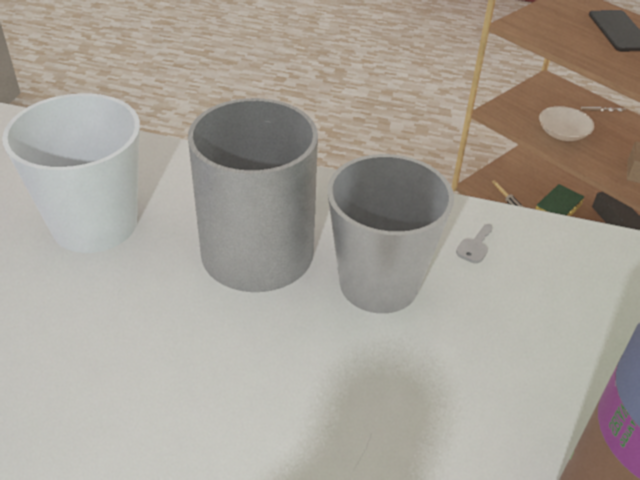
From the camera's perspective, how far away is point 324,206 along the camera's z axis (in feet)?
1.809

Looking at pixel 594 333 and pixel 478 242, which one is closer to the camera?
pixel 594 333

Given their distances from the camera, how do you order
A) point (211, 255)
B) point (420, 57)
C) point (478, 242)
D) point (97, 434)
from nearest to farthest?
1. point (97, 434)
2. point (211, 255)
3. point (478, 242)
4. point (420, 57)

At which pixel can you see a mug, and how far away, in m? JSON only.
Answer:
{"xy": [255, 205], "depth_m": 0.435}

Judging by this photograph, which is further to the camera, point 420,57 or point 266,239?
point 420,57

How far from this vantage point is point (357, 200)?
0.478m

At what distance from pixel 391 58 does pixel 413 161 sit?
1.756 m

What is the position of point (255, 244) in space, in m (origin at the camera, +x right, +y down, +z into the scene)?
(-0.040, 0.003, 0.456)

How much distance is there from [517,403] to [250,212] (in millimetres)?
192

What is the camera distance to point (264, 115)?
1.575 ft

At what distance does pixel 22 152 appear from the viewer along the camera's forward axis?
0.485m

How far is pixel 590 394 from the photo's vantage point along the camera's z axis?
43.5 centimetres

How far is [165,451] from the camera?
15.73 inches

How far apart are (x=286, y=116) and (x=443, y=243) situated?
0.146 meters

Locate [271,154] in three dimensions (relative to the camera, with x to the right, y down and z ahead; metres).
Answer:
(-0.033, -0.058, 0.501)

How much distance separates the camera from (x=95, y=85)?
6.534ft

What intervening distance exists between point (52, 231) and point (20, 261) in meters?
0.029

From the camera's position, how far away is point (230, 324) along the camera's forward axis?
46.6cm
